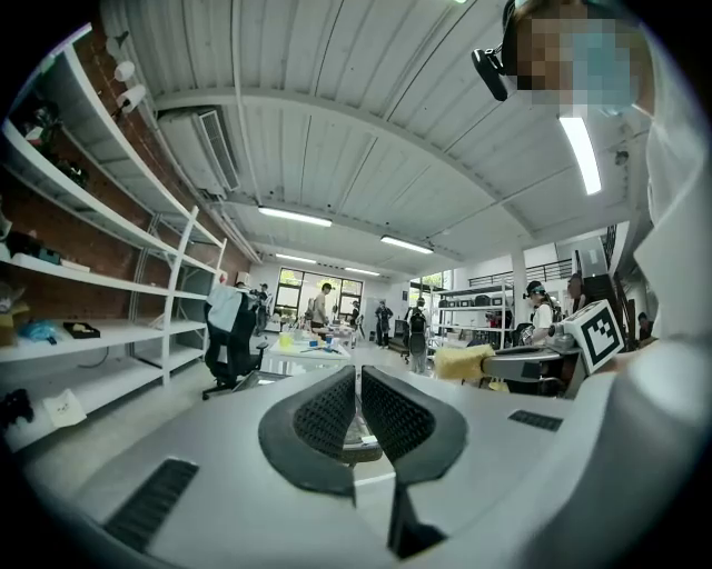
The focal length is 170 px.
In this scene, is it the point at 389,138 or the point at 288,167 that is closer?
the point at 389,138

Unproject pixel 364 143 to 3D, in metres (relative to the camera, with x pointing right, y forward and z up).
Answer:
(0.080, 1.574, 1.588)

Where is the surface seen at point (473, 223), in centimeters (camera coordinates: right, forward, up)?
(214.6, 264.7, 111.0)

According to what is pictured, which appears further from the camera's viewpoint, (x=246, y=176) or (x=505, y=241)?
(x=505, y=241)

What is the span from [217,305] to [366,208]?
2603 mm

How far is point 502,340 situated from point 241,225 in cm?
613.8

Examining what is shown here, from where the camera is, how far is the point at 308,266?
514.3 cm

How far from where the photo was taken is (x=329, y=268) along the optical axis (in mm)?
5247

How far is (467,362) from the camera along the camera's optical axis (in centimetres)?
18.4

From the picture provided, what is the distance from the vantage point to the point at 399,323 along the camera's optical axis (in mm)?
5227

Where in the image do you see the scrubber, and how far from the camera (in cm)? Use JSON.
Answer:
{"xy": [460, 360], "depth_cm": 18.5}

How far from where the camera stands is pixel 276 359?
1.062 meters

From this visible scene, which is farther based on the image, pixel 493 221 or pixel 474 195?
pixel 493 221

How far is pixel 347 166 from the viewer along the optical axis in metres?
1.931

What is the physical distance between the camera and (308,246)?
15.180 ft

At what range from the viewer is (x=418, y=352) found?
10.899 ft

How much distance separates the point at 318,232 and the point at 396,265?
2.557m

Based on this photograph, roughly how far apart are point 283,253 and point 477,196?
4.972 metres
